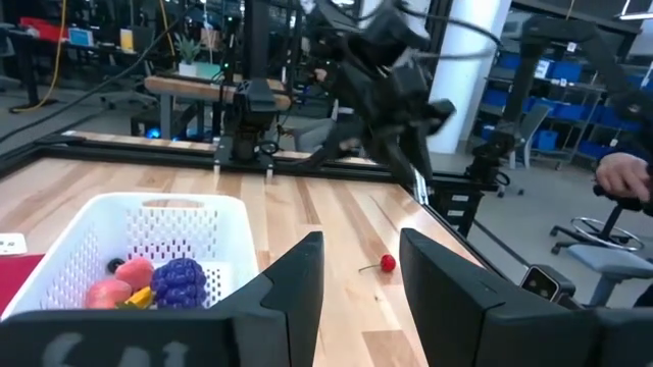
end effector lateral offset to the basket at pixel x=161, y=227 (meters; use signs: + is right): -0.209
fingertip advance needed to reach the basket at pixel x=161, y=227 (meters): 0.250
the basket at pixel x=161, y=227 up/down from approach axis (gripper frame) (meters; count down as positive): 0.122
